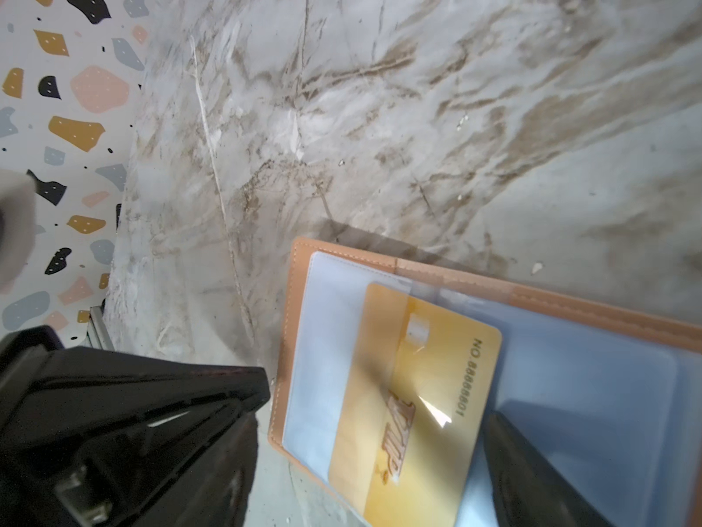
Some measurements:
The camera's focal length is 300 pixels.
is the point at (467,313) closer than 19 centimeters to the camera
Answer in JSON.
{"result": true}
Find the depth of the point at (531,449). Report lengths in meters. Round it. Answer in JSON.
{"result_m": 0.07}
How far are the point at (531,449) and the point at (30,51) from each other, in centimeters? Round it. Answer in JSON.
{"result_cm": 61}
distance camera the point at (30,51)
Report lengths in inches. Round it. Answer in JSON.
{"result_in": 15}
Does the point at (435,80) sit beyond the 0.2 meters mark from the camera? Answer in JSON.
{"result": false}
